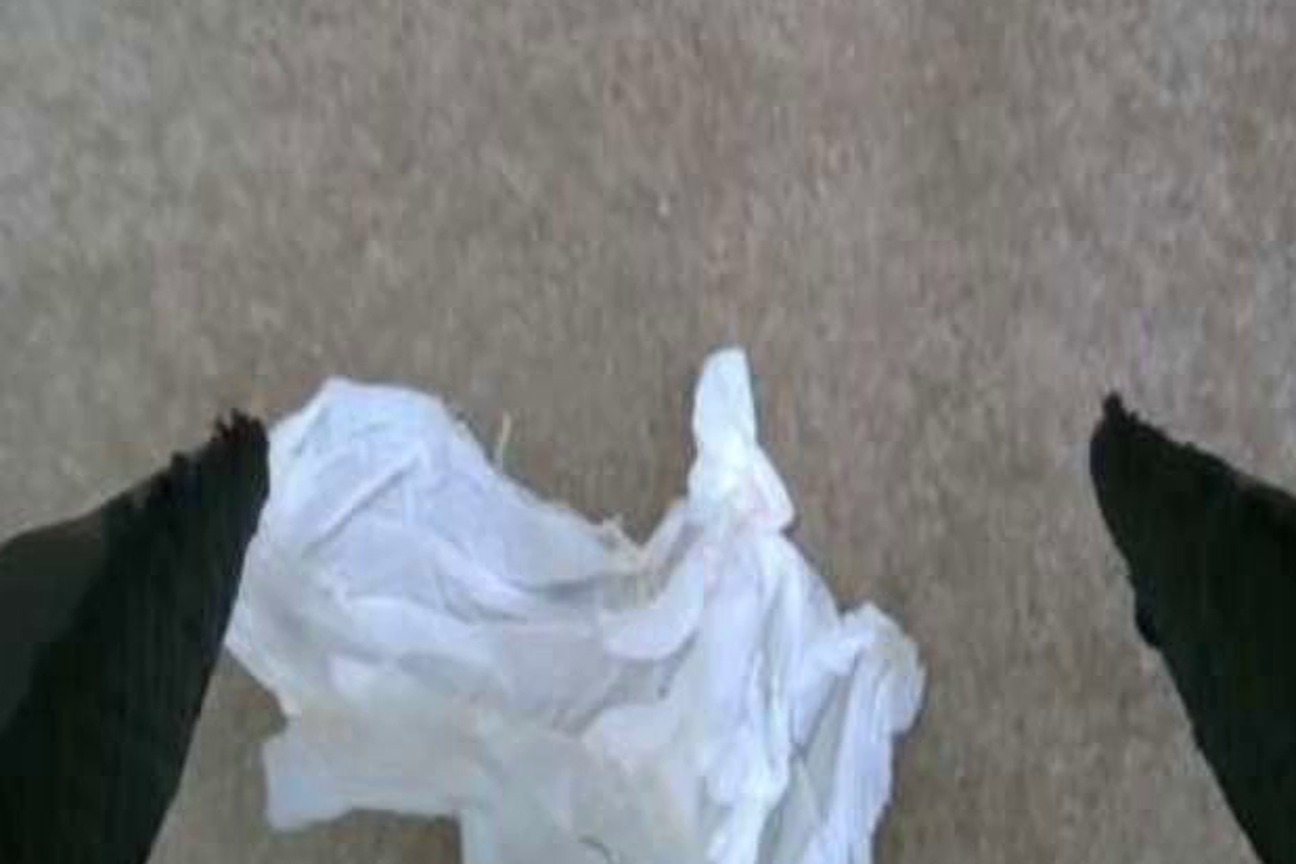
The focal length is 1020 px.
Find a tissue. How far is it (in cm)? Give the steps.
Pixel: (604, 731)
Opposite edges: (265, 768), (912, 720)
Size in the image = sqrt((912 - 265)^2 + (768 - 720)^2) = 649 px
Actual size: about 10.2 cm
Distance = focal length * actual size / size in the image = 1020 * 10.2 / 649 = 16.0 cm
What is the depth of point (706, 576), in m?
0.16
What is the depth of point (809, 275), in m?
0.19
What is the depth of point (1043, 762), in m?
0.17
